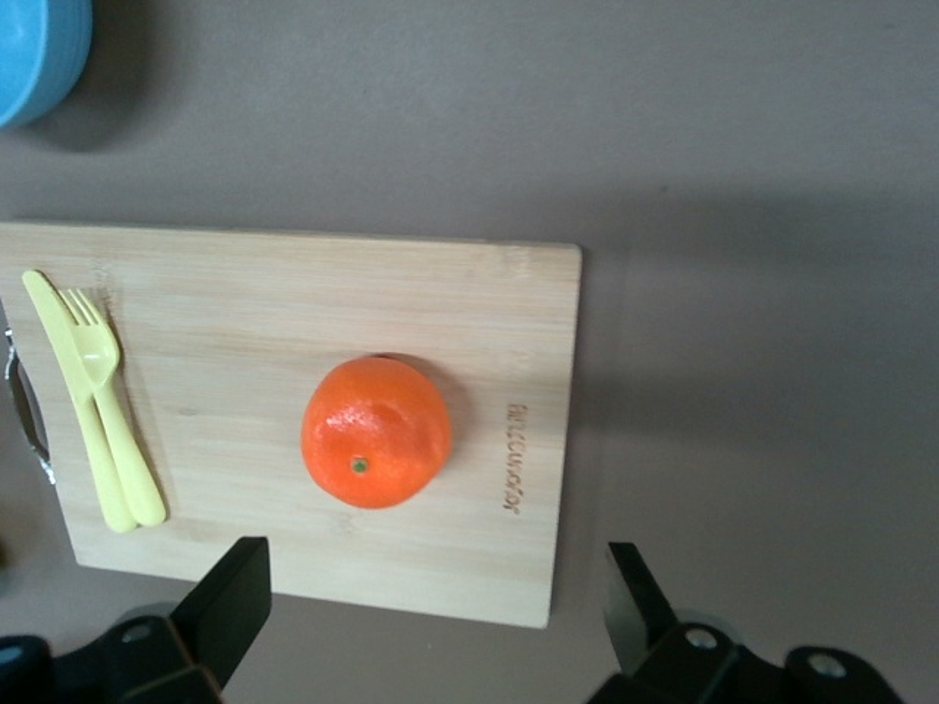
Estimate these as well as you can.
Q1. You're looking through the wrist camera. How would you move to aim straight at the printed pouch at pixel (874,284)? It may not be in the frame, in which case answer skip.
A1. skip

